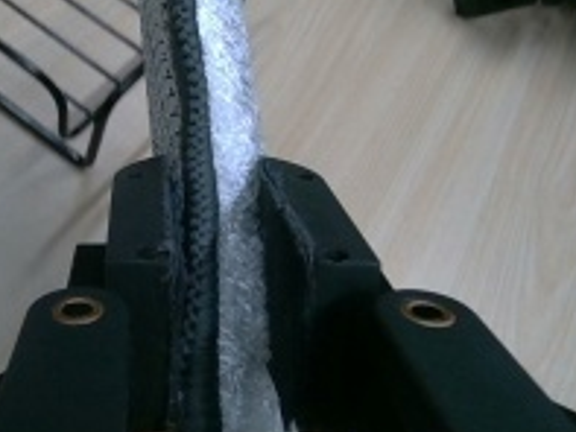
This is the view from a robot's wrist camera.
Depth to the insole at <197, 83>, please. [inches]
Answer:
4.2
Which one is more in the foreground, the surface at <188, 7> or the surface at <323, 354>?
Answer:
surface at <323, 354>
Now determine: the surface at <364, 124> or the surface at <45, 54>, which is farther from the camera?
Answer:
surface at <364, 124>
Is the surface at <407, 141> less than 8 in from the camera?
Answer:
no
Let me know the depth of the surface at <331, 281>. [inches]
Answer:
3.2
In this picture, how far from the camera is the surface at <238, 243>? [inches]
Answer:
3.7
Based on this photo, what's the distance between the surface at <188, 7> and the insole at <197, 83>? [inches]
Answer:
0.7
